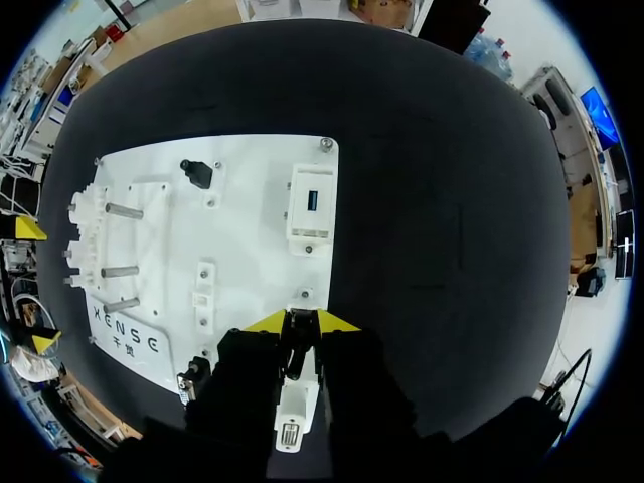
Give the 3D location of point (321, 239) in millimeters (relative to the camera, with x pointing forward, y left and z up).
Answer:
(123, -6, -2)

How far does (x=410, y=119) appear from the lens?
157 mm

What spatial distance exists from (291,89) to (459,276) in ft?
0.73

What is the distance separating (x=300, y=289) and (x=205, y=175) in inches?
3.97

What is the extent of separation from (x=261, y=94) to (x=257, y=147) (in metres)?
0.06

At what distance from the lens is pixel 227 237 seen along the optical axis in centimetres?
14.5

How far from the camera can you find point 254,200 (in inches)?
5.77

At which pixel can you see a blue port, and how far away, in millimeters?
(311, 207), 124 millimeters

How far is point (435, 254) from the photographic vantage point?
0.493ft

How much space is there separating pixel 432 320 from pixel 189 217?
0.21 meters

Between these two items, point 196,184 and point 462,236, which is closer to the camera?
point 196,184

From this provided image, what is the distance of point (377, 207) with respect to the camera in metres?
0.15

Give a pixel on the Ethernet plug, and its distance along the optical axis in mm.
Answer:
(300, 347), 91 mm

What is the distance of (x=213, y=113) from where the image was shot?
0.16m

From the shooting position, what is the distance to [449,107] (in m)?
0.16

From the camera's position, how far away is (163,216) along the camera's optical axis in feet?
0.48

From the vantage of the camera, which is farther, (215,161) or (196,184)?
(215,161)

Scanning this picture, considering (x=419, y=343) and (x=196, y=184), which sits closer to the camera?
(x=196, y=184)

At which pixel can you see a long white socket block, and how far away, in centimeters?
(292, 407), 9.5 centimeters

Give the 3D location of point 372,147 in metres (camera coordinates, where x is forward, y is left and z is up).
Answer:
(0.156, -0.050, 0.071)
